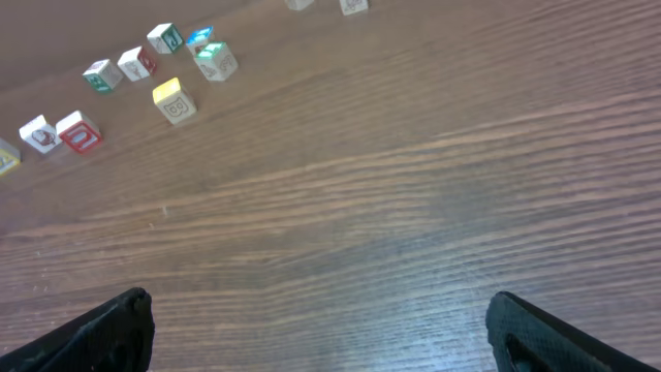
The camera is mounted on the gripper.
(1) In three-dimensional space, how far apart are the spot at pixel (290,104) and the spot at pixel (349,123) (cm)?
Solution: 7.0
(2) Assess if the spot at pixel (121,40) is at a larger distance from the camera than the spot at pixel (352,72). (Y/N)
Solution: Y.
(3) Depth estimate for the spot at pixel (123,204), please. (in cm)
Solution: 29.4
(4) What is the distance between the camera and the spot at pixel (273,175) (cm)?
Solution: 25.8
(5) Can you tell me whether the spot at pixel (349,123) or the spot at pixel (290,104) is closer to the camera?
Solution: spot at pixel (349,123)
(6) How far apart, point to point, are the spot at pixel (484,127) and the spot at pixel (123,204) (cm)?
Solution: 29.9
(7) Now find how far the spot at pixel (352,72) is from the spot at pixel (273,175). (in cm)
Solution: 12.7
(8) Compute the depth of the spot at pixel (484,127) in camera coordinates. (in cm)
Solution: 22.3
